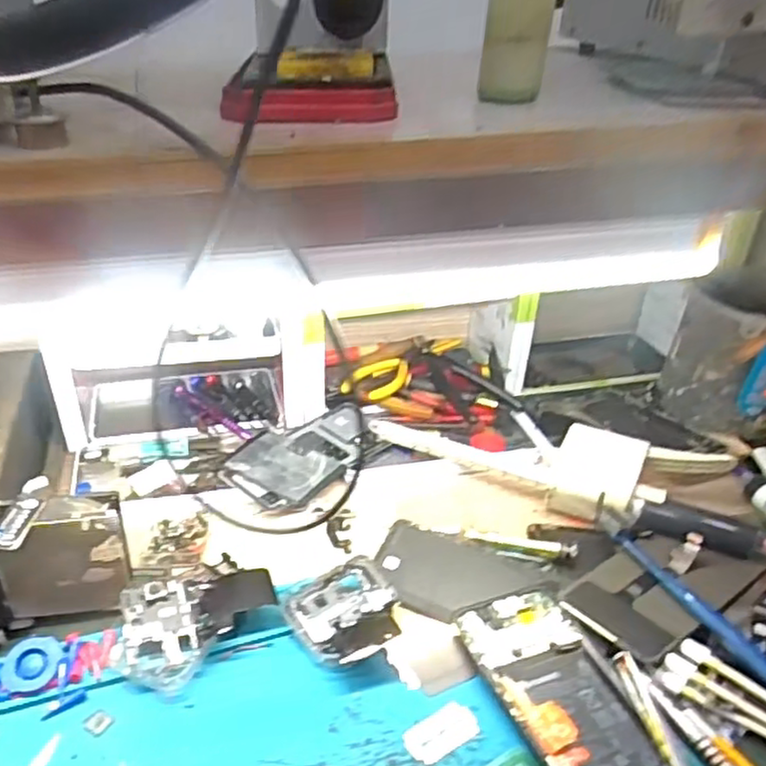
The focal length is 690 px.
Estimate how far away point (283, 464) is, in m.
0.606
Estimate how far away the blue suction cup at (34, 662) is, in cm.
43.6
